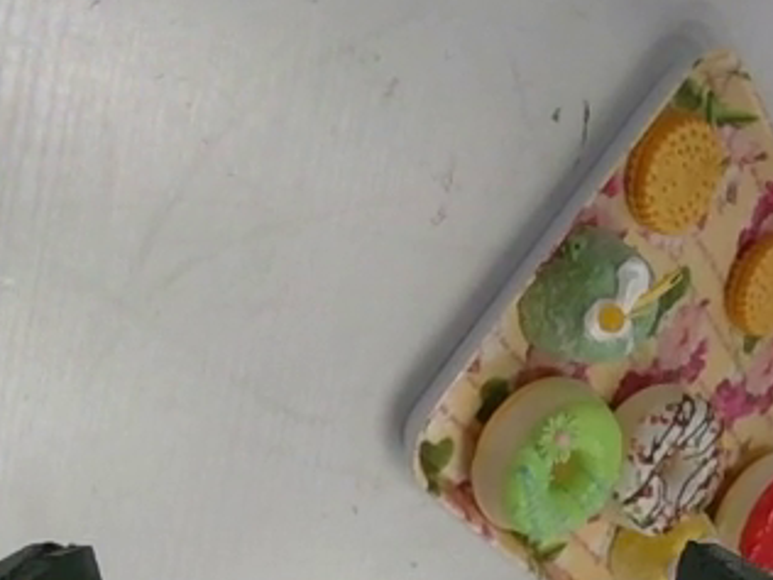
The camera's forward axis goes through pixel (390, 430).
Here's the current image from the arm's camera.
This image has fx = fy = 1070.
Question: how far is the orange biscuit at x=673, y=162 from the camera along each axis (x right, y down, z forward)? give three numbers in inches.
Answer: (4.5, -4.3, 16.9)

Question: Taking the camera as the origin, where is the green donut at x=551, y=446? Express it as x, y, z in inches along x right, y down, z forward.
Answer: (2.5, 0.2, 16.7)

